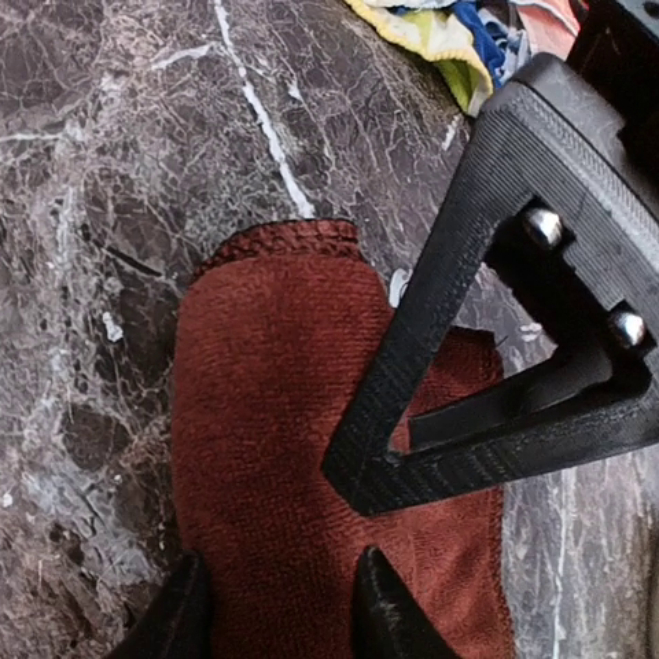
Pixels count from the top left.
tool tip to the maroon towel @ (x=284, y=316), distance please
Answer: Distance is 5.5cm.
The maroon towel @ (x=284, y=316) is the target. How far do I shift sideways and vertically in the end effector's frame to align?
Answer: It's 0.1cm right and 4.7cm up in the gripper's frame.
